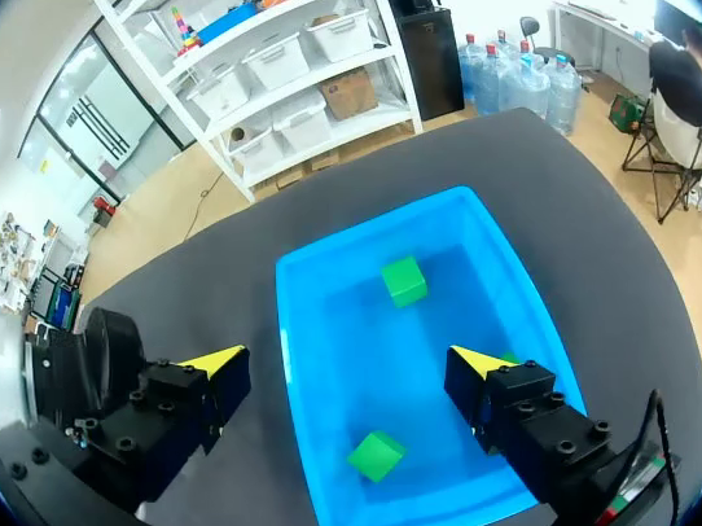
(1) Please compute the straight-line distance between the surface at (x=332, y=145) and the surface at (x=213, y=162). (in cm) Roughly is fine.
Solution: around 138 cm
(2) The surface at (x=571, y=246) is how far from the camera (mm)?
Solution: around 203 mm
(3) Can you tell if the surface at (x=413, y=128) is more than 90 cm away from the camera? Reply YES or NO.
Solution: YES
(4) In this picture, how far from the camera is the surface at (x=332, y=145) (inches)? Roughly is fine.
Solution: around 56 in
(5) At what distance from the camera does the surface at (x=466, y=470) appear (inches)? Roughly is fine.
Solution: around 6 in
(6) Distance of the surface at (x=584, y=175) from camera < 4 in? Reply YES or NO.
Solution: NO
